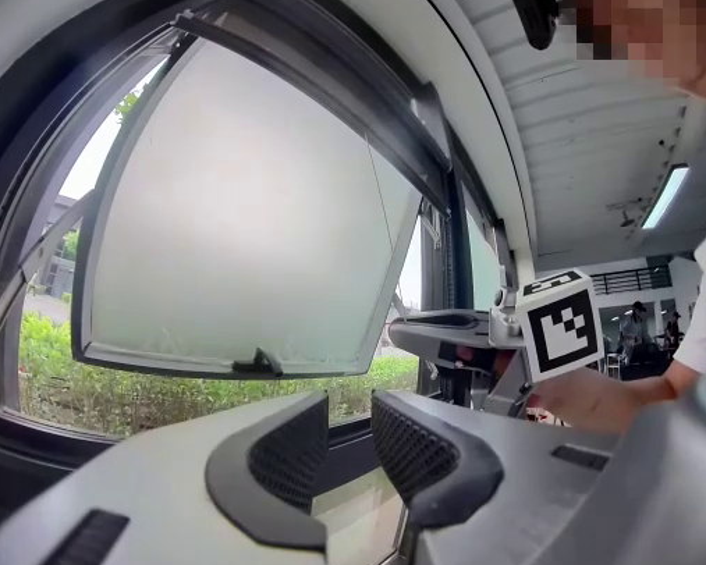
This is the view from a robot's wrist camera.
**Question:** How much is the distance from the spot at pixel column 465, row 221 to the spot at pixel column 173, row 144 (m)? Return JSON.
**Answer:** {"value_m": 0.825}

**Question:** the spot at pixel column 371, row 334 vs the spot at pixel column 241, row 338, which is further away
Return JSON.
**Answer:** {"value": "spot at pixel column 371, row 334"}

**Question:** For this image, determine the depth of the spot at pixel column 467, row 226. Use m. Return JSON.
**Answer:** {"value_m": 0.665}

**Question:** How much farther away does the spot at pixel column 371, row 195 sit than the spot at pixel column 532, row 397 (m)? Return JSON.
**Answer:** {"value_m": 0.490}

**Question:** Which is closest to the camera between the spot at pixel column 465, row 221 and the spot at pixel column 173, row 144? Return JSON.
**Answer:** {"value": "spot at pixel column 173, row 144"}

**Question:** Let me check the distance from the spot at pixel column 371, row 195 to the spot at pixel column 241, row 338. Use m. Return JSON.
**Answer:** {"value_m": 0.557}

